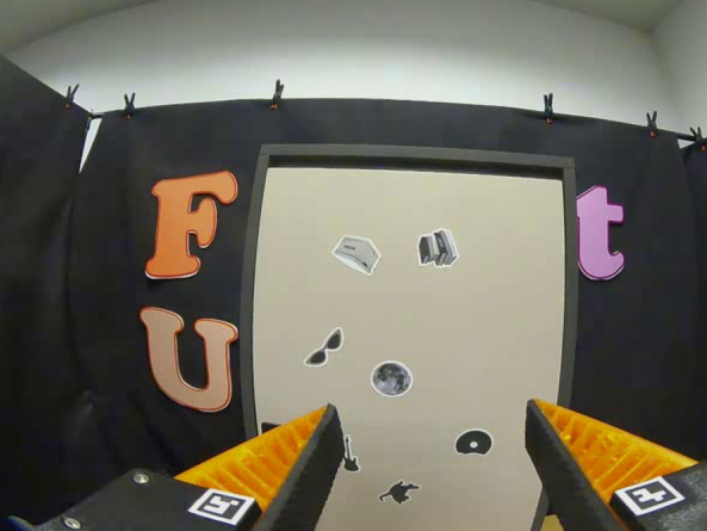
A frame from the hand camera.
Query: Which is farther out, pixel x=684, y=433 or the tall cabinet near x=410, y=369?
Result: pixel x=684, y=433
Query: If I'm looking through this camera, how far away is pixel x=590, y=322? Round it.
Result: about 91 centimeters
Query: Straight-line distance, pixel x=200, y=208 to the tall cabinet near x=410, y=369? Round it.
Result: about 84 centimeters
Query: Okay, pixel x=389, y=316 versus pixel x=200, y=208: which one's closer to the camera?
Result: pixel x=389, y=316
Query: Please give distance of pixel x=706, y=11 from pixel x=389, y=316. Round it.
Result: about 225 centimeters
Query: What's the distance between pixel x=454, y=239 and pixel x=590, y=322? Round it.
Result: about 75 centimeters
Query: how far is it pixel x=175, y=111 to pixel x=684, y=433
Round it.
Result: about 200 centimeters
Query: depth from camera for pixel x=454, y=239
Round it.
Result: about 44 centimeters
